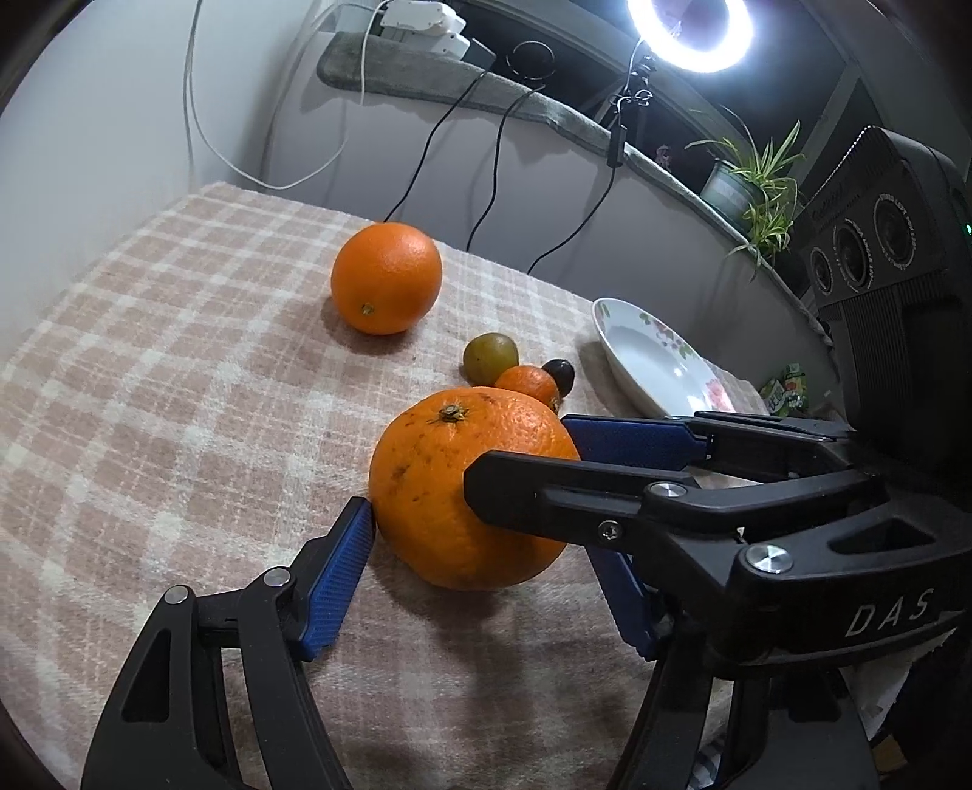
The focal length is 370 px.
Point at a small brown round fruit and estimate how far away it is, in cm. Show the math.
Pixel: (487, 355)
Edge pixels: (465, 375), (511, 339)
Apparent size = √((511 - 465)² + (375 - 339)²) = 58 px
Physical size ≈ 3.5 cm
Distance = focal length × physical size / apparent size = 370 × 3.5 / 58 = 22.3 cm
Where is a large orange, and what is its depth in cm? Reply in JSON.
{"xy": [386, 275], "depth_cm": 18.2}
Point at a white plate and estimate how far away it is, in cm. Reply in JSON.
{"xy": [660, 371], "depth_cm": 34.5}
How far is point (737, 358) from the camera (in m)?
0.73
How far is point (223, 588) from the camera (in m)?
0.09
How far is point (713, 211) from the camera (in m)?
0.48
